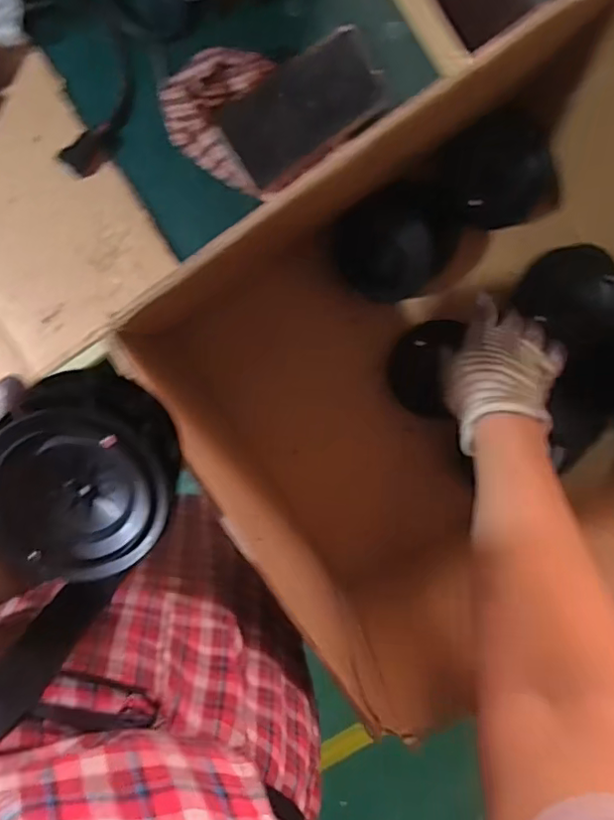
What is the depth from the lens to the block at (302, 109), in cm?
51.6
